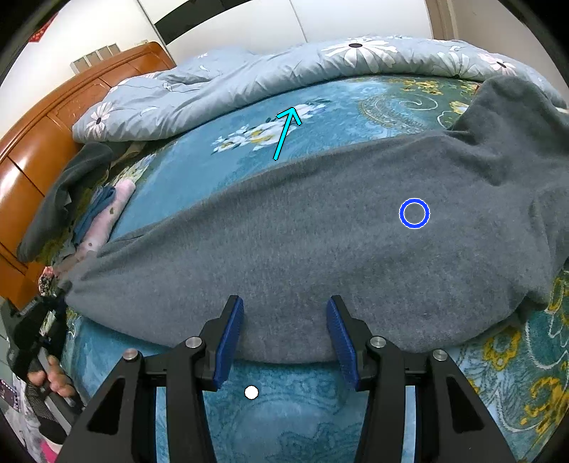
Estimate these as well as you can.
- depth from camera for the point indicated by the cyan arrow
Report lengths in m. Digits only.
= 0.365
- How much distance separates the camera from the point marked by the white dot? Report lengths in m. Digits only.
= 0.126
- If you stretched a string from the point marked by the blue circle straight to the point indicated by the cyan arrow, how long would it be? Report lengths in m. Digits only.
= 0.335
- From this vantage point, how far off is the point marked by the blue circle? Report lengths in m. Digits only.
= 0.143
